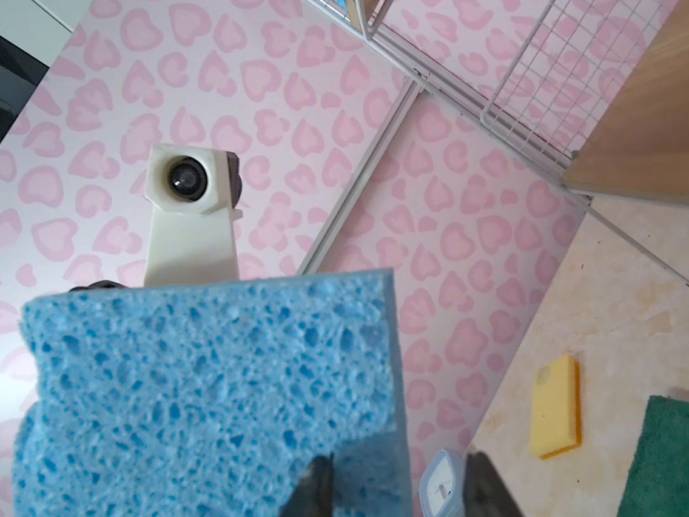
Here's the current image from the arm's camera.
Question: the 3d offset from hand to the blue sponge at (199, 387) in hand frame
Answer in millimetres.
Answer: 47 mm to the left, 14 mm up and 13 mm forward, gripper frame.

Question: in the cam frame, jaws up or down toward the green sponge at (668, 508)
Answer: Move the hand down.

Question: Depth reading at the green sponge at (668, 508) in millimetres?
Answer: It's 337 mm away.

Question: Estimate the left/right move needed to align the gripper with the green sponge at (668, 508). Answer in millimetres.
Answer: Approximately 228 mm to the right.

